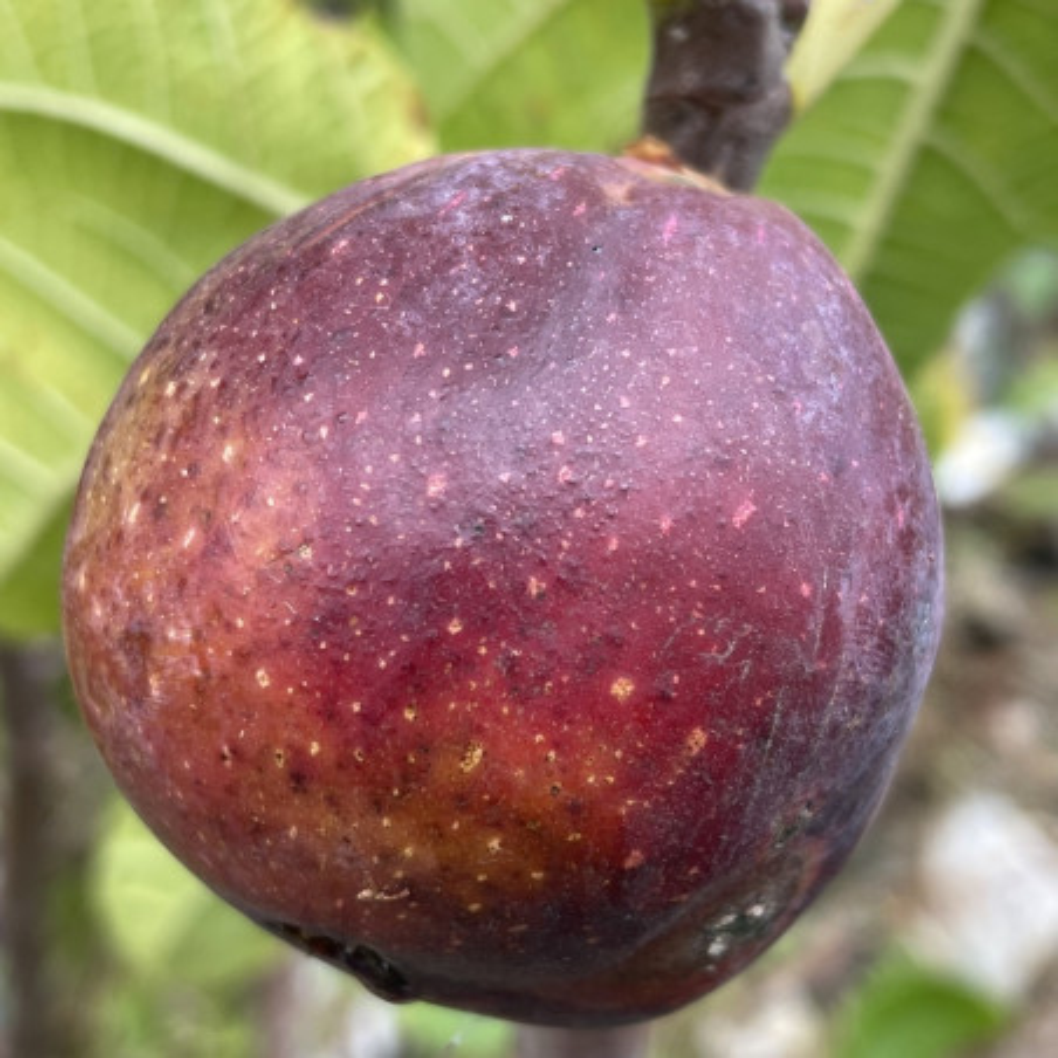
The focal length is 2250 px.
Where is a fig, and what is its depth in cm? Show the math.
Position in the image: (513, 579)
Edges: (204, 881), (829, 263)
Apparent size = √((829 - 204)² + (881 - 263)²) = 879 px
True size ≈ 5.0 cm
Depth = focal length × true size / apparent size = 2250 × 5.0 / 879 = 12.8 cm
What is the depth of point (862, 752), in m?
0.135
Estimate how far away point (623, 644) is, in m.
0.123
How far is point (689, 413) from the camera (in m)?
0.126
